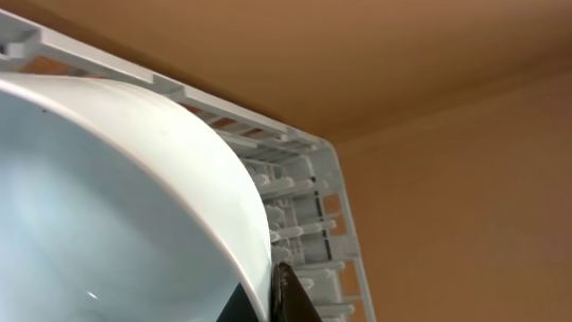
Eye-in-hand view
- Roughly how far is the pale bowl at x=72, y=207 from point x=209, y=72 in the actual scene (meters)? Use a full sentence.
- The straight-line distance between the pale bowl at x=72, y=207 and point x=209, y=72 is 0.242 meters.
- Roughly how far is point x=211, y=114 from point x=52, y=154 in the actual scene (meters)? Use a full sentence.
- The straight-line distance between point x=211, y=114 and point x=52, y=154 is 0.178 meters.
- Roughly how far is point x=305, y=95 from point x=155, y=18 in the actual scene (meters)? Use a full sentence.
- The straight-line distance between point x=305, y=95 and point x=155, y=18 is 0.233 meters.
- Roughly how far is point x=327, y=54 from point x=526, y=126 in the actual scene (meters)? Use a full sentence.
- The straight-line distance between point x=327, y=54 and point x=526, y=126 is 0.400 meters.
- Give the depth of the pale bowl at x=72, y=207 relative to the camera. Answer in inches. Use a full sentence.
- The pale bowl at x=72, y=207 sits 5.0 inches from the camera.
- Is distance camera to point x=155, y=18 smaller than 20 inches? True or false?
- true
